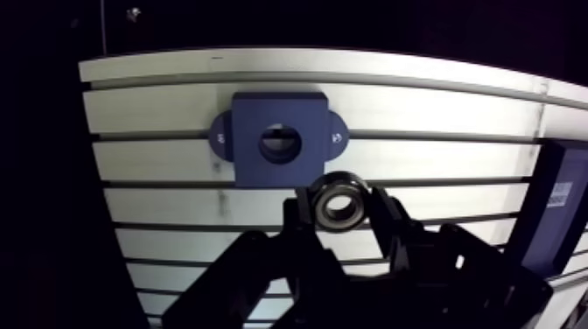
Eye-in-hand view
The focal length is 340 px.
camera to the spot at pixel [474, 167] distance pls The distance from the camera to the spot at pixel [474, 167] is 31.2 cm.
camera to the housing at [248, 144] distance pls The distance from the camera to the housing at [248, 144] is 26.6 cm.
camera to the spot at pixel [249, 170] distance pls The distance from the camera to the spot at pixel [249, 170] is 27.5 cm.
camera to the spot at pixel [560, 152] distance pls The distance from the camera to the spot at pixel [560, 152] is 27.9 cm.
camera to the spot at pixel [366, 99] distance pls The distance from the camera to the spot at pixel [366, 99] is 27.9 cm.
camera to the spot at pixel [156, 191] distance pls The distance from the camera to the spot at pixel [156, 191] is 31.1 cm.
Is it more than 70 cm from the camera to the spot at pixel [278, 193]? Return a boolean. false
Guess how far the spot at pixel [523, 36] is from the lens. Along the camera's viewing axis, the spot at pixel [523, 36] is 24.7 cm out.
